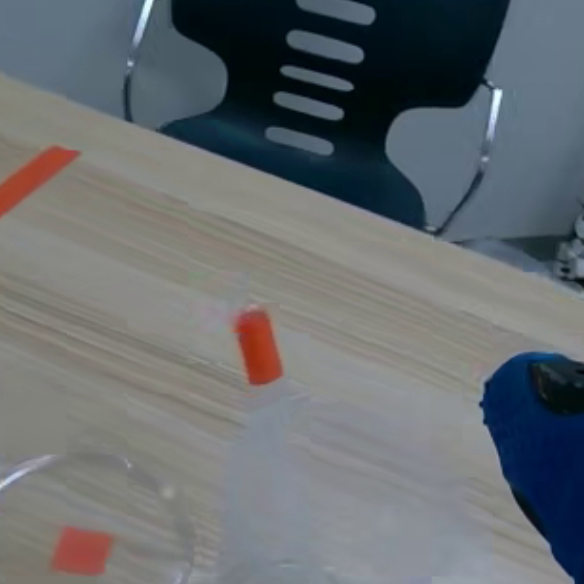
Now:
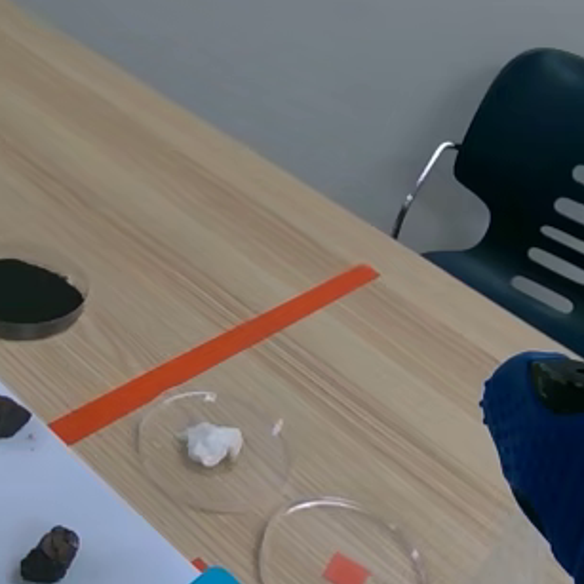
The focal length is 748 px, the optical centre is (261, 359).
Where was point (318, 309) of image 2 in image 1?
[2, 214]
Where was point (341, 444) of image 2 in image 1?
[54, 380]
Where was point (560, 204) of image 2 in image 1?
[293, 38]
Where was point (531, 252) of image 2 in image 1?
[277, 97]
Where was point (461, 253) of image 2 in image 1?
[205, 117]
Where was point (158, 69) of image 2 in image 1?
out of view
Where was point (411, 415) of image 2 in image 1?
[141, 318]
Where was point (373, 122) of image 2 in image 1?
out of view
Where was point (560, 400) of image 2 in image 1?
on the gripper
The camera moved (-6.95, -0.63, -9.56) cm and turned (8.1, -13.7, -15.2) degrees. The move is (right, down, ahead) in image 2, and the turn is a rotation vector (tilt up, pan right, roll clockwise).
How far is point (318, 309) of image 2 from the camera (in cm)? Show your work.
Match in image 1: (2, 214)
Lens distortion: small
With the camera's turn undone = (2, 214) rotated by (-8.1, 13.7, 15.2) degrees = (222, 289)
Shift in x = 222 - 318 = -96 px
Pixels from centre = 222 - 261 = -39 px
Depth = (focal length * move right - pixels from centre * move ahead) / shift = (748 * (-6.95) - (-39) * (-9.56)) / (-96) = (-5198.6 - 372.84) / (-96) = -5571.44 / (-96) = 58.0 cm
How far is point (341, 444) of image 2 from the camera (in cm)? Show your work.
Match in image 1: (54, 380)
Lens distortion: small
With the camera's turn undone = (54, 380) rotated by (-8.1, 13.7, 15.2) degrees = (223, 453)
Shift in x = 223 - 341 = -118 px
Pixels from centre = 223 - 261 = -38 px
Depth = (focal length * move right - pixels from centre * move ahead) / shift = (748 * (-6.95) - (-38) * (-9.56)) / (-118) = (-5198.6 - 363.28) / (-118) = -5561.88 / (-118) = 47.1 cm
